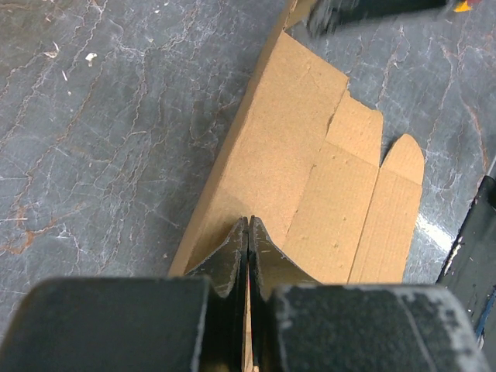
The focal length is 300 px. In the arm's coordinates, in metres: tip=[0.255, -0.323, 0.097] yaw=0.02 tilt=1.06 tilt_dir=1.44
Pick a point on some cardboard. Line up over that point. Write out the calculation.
Cardboard: pixel (297, 166)
Where the gripper would land: (220, 231)
Error right in the image ≈ 0.029 m
Error up in the image ≈ 0.032 m
Image right, in the arm's axes = (cos(yaw), sin(yaw)) = (cos(0.02), sin(0.02)) = (1.000, 0.020)
Image up, in the arm's axes = (-sin(yaw), cos(yaw)) = (-0.020, 1.000)
Move = error right × image right + error up × image up = 0.029 × (1.000, 0.020) + 0.032 × (-0.020, 1.000) = (0.028, 0.033) m
New position = tip + move = (0.255, -0.323) + (0.028, 0.033) = (0.283, -0.290) m
Distance to move = √(0.028² + 0.033²) = 0.043 m
Lined up already (within 0.02 m)? 0.043 ≥ 0.02, so no
